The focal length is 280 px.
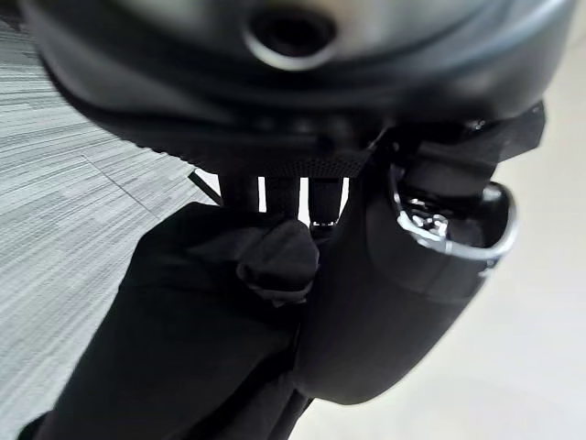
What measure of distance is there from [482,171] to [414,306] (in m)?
0.036

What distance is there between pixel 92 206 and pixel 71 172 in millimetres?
113

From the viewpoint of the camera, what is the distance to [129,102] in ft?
0.180

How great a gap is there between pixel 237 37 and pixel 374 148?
0.126 ft

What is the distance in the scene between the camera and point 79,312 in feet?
1.898

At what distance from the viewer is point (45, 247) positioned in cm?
59.8

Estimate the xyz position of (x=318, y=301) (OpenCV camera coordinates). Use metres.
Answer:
(0.004, 0.022, 0.087)

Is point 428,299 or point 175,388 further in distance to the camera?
point 175,388

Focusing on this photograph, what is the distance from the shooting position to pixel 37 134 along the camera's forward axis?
0.727m

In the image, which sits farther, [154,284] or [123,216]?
[123,216]

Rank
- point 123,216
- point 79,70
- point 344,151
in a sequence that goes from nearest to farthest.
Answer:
point 79,70 < point 344,151 < point 123,216

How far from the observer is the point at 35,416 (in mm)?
445

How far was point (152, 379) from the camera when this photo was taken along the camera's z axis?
95 millimetres

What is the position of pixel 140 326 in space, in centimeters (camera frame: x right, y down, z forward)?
(-5.7, 3.3, 9.6)

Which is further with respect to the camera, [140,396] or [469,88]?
[140,396]

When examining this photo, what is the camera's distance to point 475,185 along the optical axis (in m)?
0.064

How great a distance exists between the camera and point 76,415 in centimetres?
9.3

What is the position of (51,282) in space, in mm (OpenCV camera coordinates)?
(-526, 107, 571)

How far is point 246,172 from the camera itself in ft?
0.315

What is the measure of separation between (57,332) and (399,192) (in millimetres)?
716

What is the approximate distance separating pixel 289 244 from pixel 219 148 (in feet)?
0.152

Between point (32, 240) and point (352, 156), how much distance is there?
0.787 meters

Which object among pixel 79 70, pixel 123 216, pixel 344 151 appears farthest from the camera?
pixel 123 216
